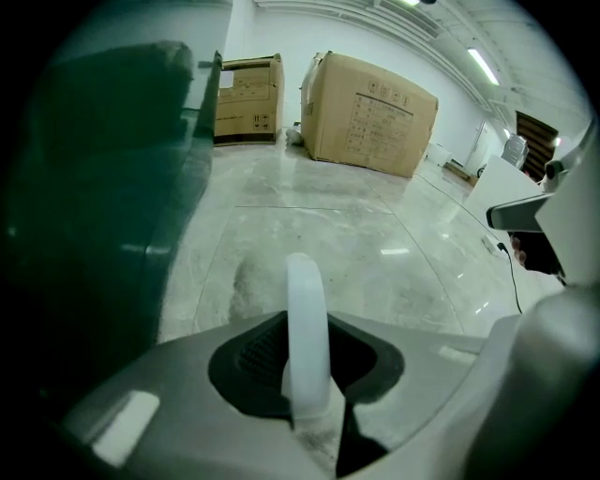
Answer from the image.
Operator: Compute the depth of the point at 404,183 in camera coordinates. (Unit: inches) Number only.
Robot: 21.0
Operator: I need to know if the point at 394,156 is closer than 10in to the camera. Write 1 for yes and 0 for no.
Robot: 0
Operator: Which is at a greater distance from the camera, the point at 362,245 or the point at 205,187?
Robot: point at 205,187
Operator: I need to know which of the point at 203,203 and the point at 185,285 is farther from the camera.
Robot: point at 203,203
